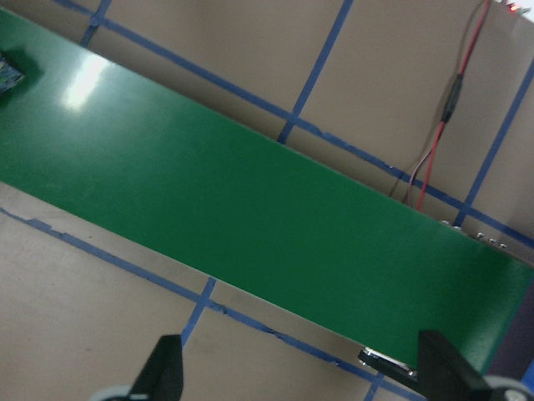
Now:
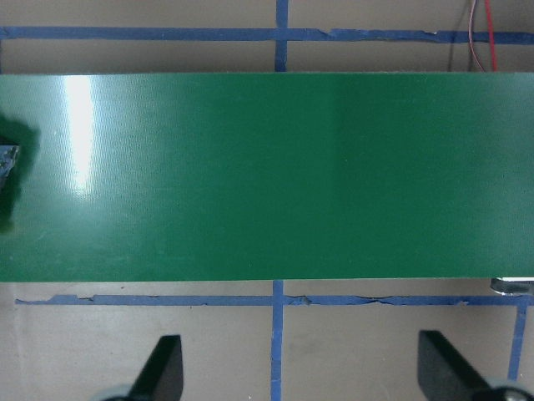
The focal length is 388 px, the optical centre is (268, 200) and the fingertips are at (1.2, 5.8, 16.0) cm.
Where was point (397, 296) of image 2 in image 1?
[291, 337]
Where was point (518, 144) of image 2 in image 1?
[407, 262]
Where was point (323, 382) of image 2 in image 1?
[206, 380]
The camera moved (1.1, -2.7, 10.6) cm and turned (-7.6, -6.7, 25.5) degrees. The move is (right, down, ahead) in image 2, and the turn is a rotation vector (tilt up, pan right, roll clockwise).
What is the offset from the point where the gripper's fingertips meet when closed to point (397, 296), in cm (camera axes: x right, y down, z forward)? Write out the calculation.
In image 1: (291, 337)
Lens distortion: small
Corrected for the turn = (291, 337) rotated by (7.6, 6.7, -25.5) degrees = (379, 253)
Disparity in y = 253 - 296 = -43 px
Pixels from centre = 253 - 200 = 53 px
Depth = (focal length * move down - pixels from centre * move ahead) / disparity = (388 * (-2.7) - 53 * 10.6) / (-43) = (-1047.6 - 561.8) / (-43) = -1609.4 / (-43) = 37.4 cm
Right of the camera = (x - centre x) * depth / focal length = (397 - 268) * 37.4 / 388 = 12.4 cm
Down from the camera = (y - centre y) * depth / focal length = (296 - 200) * 37.4 / 388 = 9.3 cm
From the fingertips = (right, down, depth) - fingertips = (12.4, 9.3, 37.4) - (1.2, 5.8, 16.0) = (11.2, 3.5, 21.4) cm
If I closed now, would that point be between the fingertips? no
